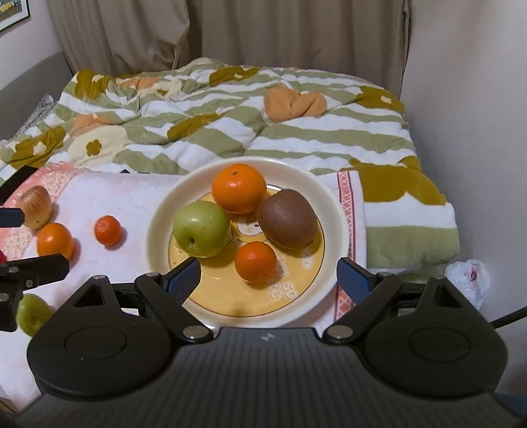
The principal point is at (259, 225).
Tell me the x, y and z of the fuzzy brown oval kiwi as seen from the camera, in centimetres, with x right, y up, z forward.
1.9, -1.5, 22.9
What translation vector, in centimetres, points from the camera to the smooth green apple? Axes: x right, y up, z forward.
-5.7, -2.4, 21.1
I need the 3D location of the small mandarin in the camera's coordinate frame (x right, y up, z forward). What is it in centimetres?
-0.9, -5.0, 20.3
